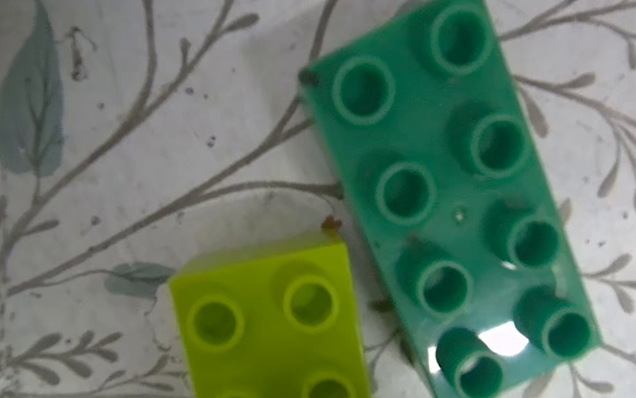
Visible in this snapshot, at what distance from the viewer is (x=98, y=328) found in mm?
92

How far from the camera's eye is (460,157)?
74mm

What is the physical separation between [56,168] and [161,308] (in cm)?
3.4

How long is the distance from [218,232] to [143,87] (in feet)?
0.10

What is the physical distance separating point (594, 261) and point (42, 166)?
117 mm

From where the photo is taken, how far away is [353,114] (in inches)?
2.90

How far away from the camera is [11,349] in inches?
3.62

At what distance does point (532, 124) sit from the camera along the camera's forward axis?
91 mm

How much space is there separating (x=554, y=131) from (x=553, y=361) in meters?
0.04

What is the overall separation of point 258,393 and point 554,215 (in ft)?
0.19

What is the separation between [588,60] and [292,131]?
0.06m

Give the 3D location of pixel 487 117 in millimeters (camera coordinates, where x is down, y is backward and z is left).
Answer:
(-12, -71, -27)

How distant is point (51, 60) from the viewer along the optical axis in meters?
0.09

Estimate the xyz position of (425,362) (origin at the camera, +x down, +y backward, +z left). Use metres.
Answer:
(0.028, -0.077, -0.019)

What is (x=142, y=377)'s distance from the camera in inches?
3.65

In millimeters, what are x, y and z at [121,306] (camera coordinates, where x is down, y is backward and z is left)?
(22, -92, 42)

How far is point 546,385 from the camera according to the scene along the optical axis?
9.5cm

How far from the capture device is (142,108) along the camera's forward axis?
9.0cm
